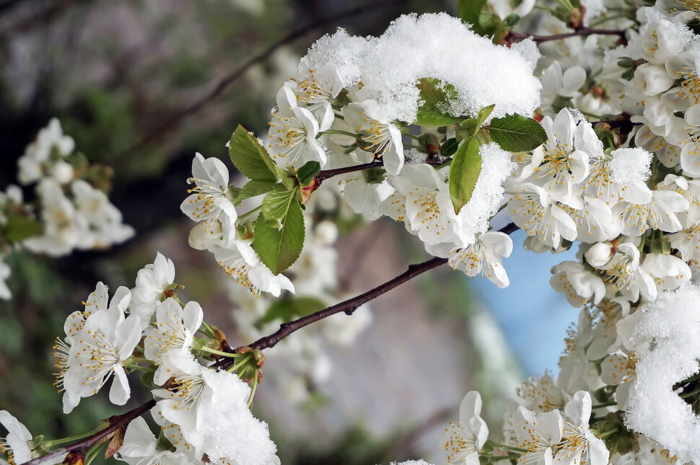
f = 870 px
Operator: the depth at the cherry blossom flower near (101, 352) in inches?
Robot: 8.7
Operator: Camera distance of point (671, 158) in inches?
Robot: 9.9
Operator: Distance between point (656, 391) and the green leaf near (464, 172) please
[inches]
Robot: 3.3
Operator: Is the green leaf near (464, 172) less than 4.1 inches away from where the picture was taken? True or false?
Robot: false
Operator: What is the depth value of point (656, 391) in inches?
Robot: 9.3
Operator: How far is the tree branch near (266, 342) from me, looking through this camera in inches?
Robot: 9.0
